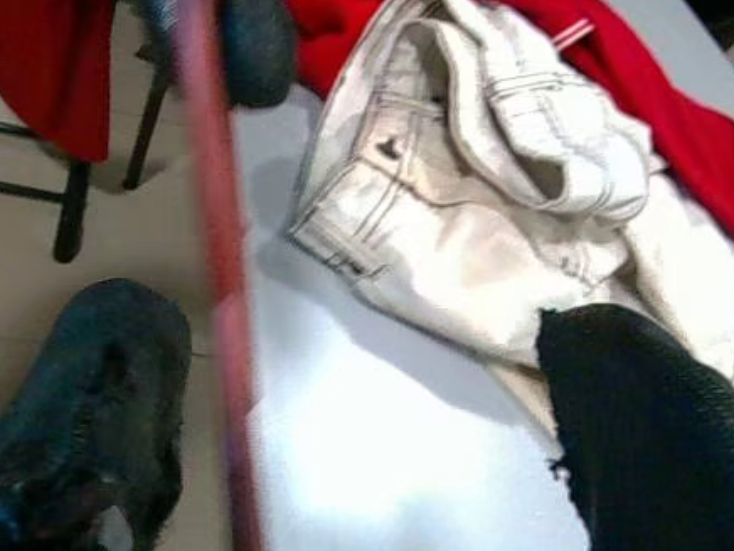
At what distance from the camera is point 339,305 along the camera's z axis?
1.015 ft

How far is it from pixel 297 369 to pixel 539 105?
17.9cm

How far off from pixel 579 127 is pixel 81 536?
0.341m

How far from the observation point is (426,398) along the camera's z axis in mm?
309

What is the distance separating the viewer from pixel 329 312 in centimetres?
30.5

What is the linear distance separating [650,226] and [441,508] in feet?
0.700

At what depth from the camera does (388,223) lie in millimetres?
301

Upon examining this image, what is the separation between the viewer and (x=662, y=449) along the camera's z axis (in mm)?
71

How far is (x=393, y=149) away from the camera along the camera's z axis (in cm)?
32.7

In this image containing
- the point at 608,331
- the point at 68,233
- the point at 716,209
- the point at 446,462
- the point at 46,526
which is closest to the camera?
the point at 46,526

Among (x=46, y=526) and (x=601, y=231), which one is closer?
(x=46, y=526)

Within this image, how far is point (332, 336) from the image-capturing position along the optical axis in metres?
0.300

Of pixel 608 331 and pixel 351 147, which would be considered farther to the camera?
pixel 351 147

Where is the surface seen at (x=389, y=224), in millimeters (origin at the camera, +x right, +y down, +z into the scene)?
(9, -22, 302)

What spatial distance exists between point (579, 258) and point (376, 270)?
0.125 meters

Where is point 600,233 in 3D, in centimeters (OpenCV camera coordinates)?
(12.5, -2.3, 37.9)

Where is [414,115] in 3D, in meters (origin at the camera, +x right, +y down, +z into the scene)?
(0.024, -0.080, 0.343)

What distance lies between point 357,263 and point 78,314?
233 mm

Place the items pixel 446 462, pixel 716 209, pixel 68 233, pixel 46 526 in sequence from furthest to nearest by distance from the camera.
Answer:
1. pixel 68 233
2. pixel 716 209
3. pixel 446 462
4. pixel 46 526

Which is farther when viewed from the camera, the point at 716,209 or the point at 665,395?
the point at 716,209

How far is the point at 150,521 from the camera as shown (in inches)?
2.74

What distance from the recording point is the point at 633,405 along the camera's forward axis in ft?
0.250
